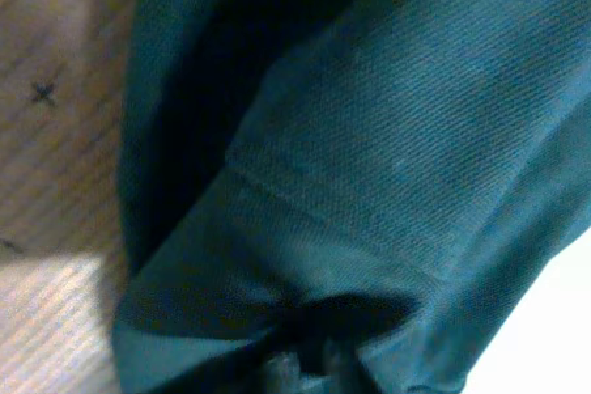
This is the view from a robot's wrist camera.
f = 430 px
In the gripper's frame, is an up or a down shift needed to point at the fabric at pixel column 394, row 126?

up

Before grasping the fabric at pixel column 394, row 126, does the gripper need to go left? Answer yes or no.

no

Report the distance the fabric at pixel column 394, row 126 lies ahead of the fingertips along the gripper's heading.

0.3 inches

